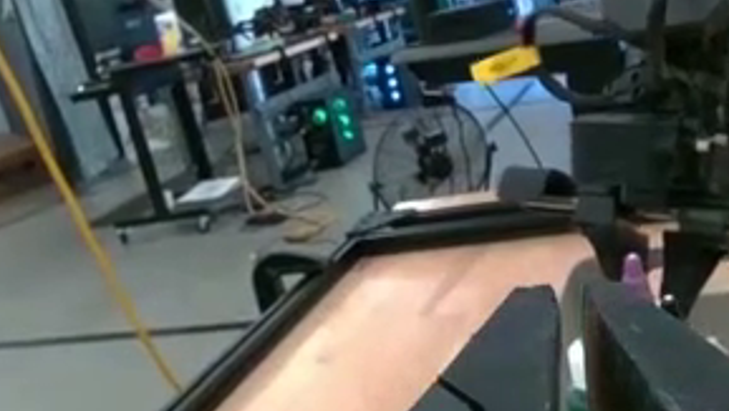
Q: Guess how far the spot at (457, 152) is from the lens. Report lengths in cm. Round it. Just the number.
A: 366
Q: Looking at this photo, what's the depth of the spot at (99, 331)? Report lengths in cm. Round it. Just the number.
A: 347
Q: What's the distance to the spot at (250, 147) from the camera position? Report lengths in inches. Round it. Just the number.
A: 204
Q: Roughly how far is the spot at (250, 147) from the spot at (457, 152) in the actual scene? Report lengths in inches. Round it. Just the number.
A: 75
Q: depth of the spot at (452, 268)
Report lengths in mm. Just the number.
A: 764
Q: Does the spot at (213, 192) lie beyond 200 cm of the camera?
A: yes
